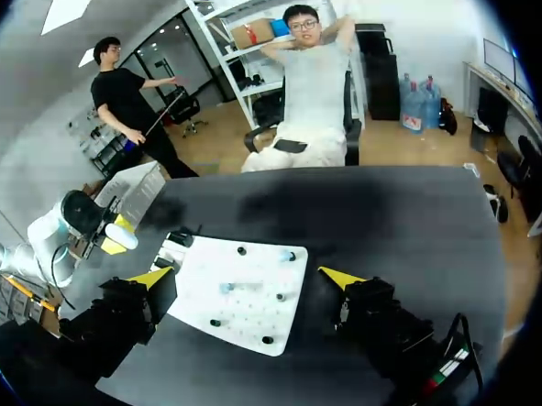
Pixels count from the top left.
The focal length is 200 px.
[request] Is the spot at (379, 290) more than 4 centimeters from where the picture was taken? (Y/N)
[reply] Y
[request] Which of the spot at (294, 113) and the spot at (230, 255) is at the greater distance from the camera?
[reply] The spot at (294, 113)
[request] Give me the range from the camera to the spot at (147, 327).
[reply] 6.0 centimeters
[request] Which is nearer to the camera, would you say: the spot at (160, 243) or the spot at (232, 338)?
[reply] The spot at (232, 338)
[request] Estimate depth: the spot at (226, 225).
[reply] 36.0 centimeters
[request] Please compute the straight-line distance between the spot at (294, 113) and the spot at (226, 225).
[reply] 80.9 centimeters
